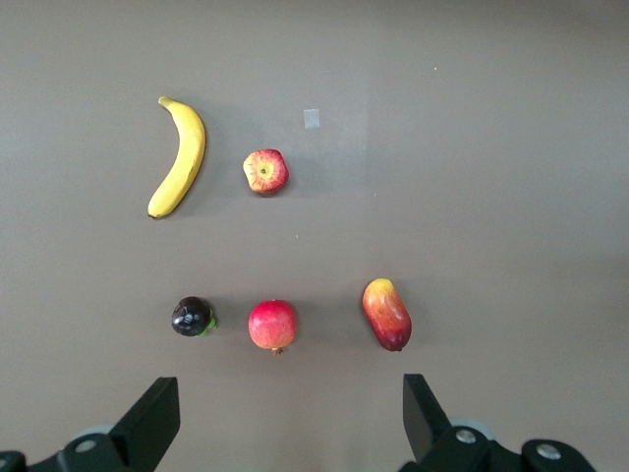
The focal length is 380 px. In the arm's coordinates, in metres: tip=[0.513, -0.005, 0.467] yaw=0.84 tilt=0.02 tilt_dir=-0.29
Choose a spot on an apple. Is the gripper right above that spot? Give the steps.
Apple: at (265, 167)
Going straight down, the gripper lands at: (308, 246)
Gap right in the image ≈ -0.060 m
Gap up in the image ≈ 0.126 m
Image right, in the arm's axes = (cos(yaw), sin(yaw)) = (cos(0.84), sin(0.84)) = (0.667, 0.745)
Image up, in the arm's axes = (-sin(yaw), cos(yaw)) = (-0.745, 0.667)
Move = gap right * image right + gap up * image up = -0.060 * (0.667, 0.745) + 0.126 * (-0.745, 0.667) = (-0.134, 0.039) m
Goal = tip + move = (0.513, -0.005) + (-0.134, 0.039) = (0.379, 0.034) m
Distance to move = sqrt((-0.134)^2 + 0.039^2) = 0.140 m
Lined up (within 0.02 m)? 0.140 >= 0.02, so no
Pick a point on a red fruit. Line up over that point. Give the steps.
Red fruit: at (385, 310)
Going straight down, the gripper lands at: (308, 246)
Gap right in the image ≈ 0.117 m
Gap up in the image ≈ -0.095 m
Image right, in the arm's axes = (cos(yaw), sin(yaw)) = (cos(0.84), sin(0.84)) = (0.667, 0.745)
Image up, in the arm's axes = (-sin(yaw), cos(yaw)) = (-0.745, 0.667)
Move = gap right * image right + gap up * image up = 0.117 * (0.667, 0.745) + (-0.095) * (-0.745, 0.667) = (0.149, 0.024) m
Goal = tip + move = (0.513, -0.005) + (0.149, 0.024) = (0.662, 0.019) m
Distance to move = sqrt(0.149^2 + 0.024^2) = 0.151 m
Lined up already (within 0.02 m)? 0.151 >= 0.02, so no
